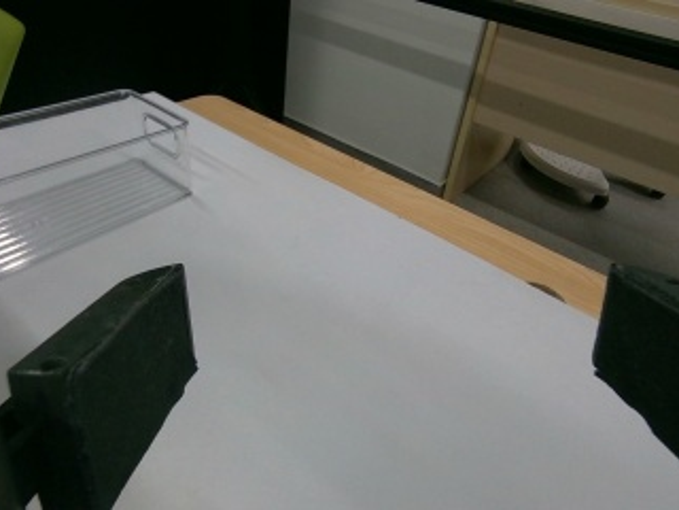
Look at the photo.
Looking through the camera, the spot at 128,222 is about 16.0 inches away.
The spot at 457,436 lies at roughly 10.9 inches from the camera.
The spot at 643,71 lies at roughly 43.9 inches from the camera.
In the comparison between the spot at 209,132 and the spot at 425,234, the closer to the camera is the spot at 425,234.
The Euclidean distance from the spot at 425,234 to the spot at 128,222 measures 10.5 inches.
Of the spot at 648,145 and the spot at 573,466, the lower depth value goes to the spot at 573,466.
Measured in 3D, the distance from the spot at 457,436 to the spot at 573,466 is 2.7 inches.
